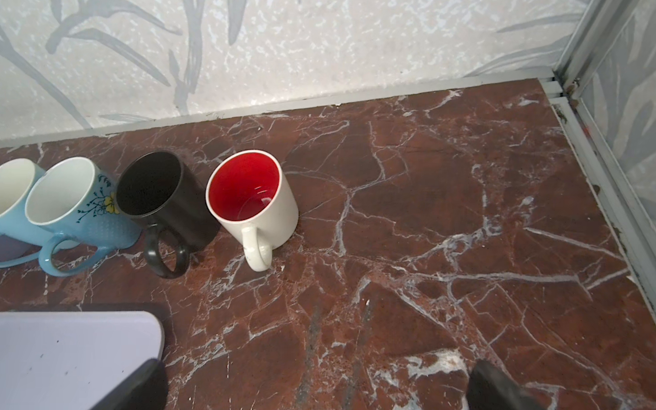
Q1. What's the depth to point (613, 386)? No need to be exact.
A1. About 10 in.

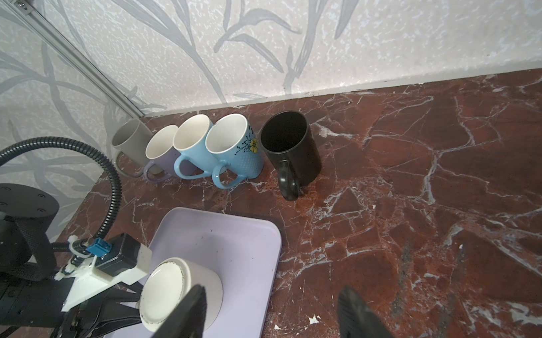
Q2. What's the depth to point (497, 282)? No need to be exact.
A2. About 10 in.

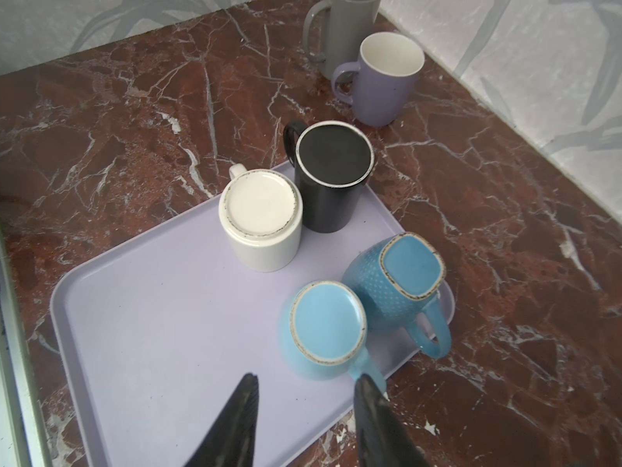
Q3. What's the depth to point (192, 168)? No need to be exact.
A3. About 14 in.

